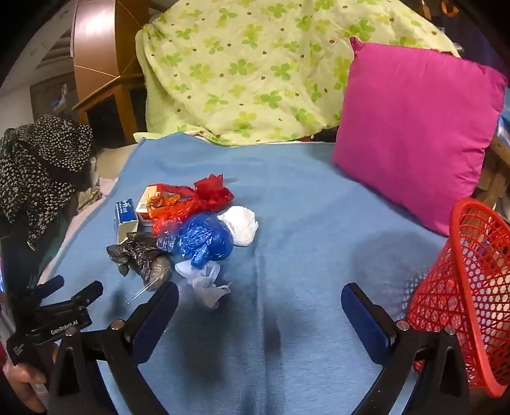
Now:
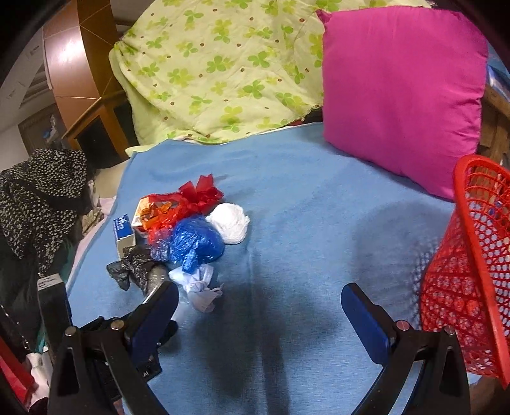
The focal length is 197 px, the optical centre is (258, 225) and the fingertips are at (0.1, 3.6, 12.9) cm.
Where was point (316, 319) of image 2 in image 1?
[315, 324]
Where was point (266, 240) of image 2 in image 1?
[273, 247]
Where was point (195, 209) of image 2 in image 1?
[204, 207]
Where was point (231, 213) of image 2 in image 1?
[244, 216]
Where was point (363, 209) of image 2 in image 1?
[363, 231]
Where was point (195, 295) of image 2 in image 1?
[201, 290]
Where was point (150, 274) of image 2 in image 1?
[154, 263]
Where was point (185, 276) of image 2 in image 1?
[193, 270]
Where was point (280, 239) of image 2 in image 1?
[286, 248]
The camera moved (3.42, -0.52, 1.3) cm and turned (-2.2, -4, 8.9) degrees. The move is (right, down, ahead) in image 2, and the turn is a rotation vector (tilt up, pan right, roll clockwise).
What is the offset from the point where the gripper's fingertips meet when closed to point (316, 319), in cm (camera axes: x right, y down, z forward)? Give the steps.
Match in image 1: (315, 324)
Lens distortion: too large to triangulate
Estimated depth ≈ 18.3 cm
Right of the camera ≈ 6.0 cm
Down from the camera ≈ 9.8 cm
From the fingertips = (right, down, depth) - fingertips = (6.0, 9.8, 18.3) - (0.1, 3.6, 12.9) = (5.9, 6.2, 5.4) cm
Between the fingers? no
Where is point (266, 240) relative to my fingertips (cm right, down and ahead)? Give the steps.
Match in image 1: (273, 247)
Lens distortion: small
Without the rotation = (273, 247) rotated by (2.2, 4, -8.9) degrees = (289, 236)
Shift in x = 289 - 266 = 23 px
Pixels from centre = 289 - 258 = 31 px
Depth = (focal length × move right - pixels from centre × move ahead) / shift = (197 × 3.42 - 31 × 1.3) / 23 = (673.74 - 40.3) / 23 = 633.44 / 23 = 27.5 cm
Right of the camera = (x - centre x) × depth / focal length = (266 - 258) × 27.5 / 197 = 1.1 cm
Down from the camera = (y - centre y) × depth / focal length = (240 - 225) × 27.5 / 197 = 2.1 cm
From the fingertips = (right, down, depth) - fingertips = (1.1, 2.1, 27.5) - (0.1, 3.6, 12.9) = (1.0, -1.5, 14.6) cm
Between the fingers? no
